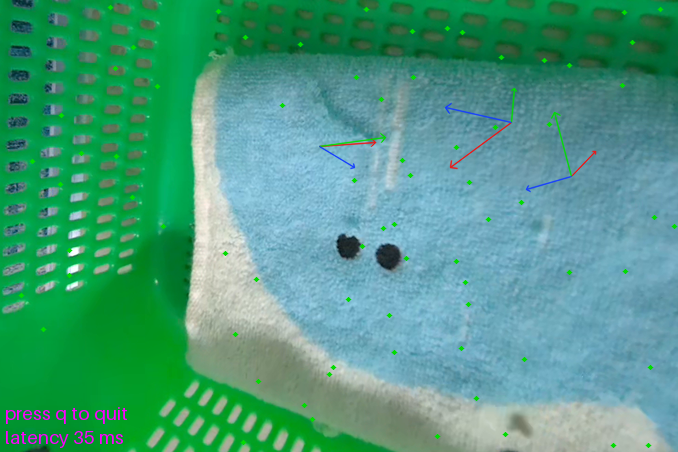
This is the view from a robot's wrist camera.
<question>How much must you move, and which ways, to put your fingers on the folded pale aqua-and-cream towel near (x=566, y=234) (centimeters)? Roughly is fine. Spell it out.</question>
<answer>Nine centimetres right, one centimetre up, five centimetres forward</answer>
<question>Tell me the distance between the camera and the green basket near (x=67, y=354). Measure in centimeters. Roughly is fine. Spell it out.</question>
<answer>Eighteen centimetres</answer>
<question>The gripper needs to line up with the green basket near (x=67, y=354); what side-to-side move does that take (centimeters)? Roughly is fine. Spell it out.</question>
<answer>Eight centimetres left</answer>
